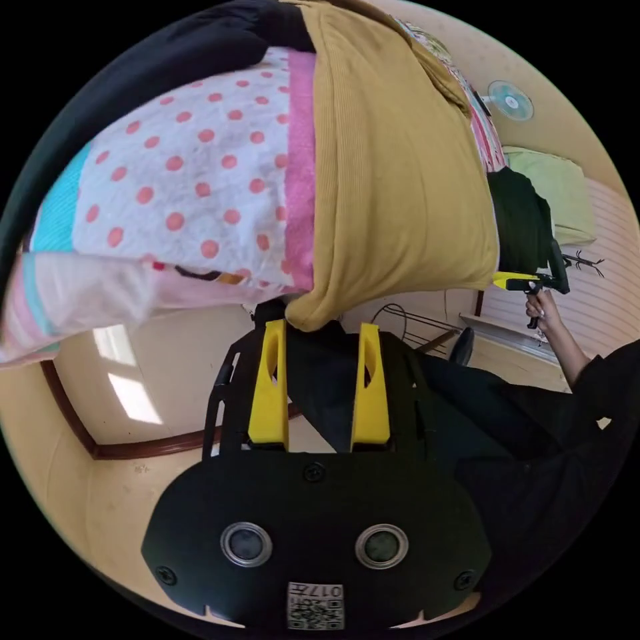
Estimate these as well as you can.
the surface at (311, 239) z distance from camera: 4 inches.
measured depth of the surface at (240, 203): 3 inches.
camera-nearest of the surface at (266, 444) and the surface at (177, 299): The surface at (266, 444).
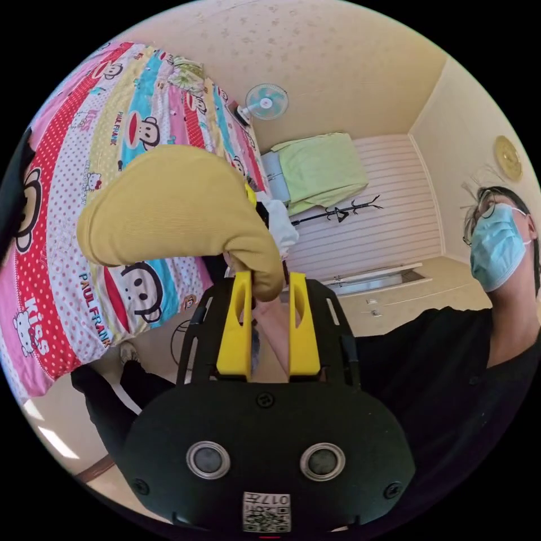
the surface at (193, 278) z distance from camera: 18 inches.
measured depth of the surface at (382, 214): 69 inches.
camera-nearest of the surface at (328, 173) and the surface at (198, 334): The surface at (198, 334).
